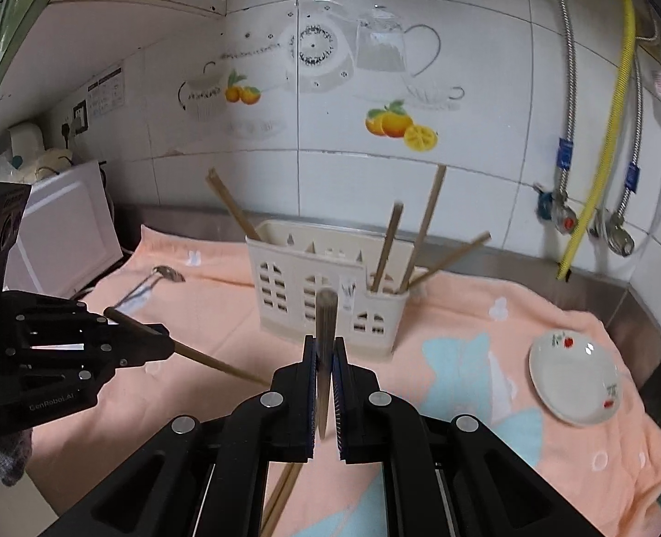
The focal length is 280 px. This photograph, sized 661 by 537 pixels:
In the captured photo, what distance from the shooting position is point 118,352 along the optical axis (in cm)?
12.4

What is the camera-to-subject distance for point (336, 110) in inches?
14.00

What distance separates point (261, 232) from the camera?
1.177ft

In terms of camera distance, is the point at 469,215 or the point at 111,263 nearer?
the point at 469,215

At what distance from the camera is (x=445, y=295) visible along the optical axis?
0.417m

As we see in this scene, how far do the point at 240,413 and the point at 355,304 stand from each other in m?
0.255

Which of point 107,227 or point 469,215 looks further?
point 107,227

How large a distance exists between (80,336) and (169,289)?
0.352 meters

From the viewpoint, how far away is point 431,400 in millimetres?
302

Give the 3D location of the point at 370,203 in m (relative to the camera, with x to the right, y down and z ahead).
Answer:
(0.060, -0.098, 0.417)

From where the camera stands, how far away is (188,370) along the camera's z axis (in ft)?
1.053

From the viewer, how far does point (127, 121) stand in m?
0.437

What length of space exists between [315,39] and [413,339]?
454 mm

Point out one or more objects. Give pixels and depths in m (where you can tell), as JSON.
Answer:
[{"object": "small white plate", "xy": [574, 374]}, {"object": "chopstick", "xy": [220, 365]}, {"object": "metal spoon", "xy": [169, 274], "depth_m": 0.462}, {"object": "cream utensil holder", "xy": [295, 285], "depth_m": 0.329}, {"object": "white appliance", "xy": [57, 237]}]

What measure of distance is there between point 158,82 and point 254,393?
56.3cm

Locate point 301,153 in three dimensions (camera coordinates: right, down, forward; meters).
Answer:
(-0.043, -0.174, 0.403)

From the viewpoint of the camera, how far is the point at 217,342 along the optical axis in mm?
368

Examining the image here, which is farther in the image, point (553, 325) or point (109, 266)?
point (109, 266)
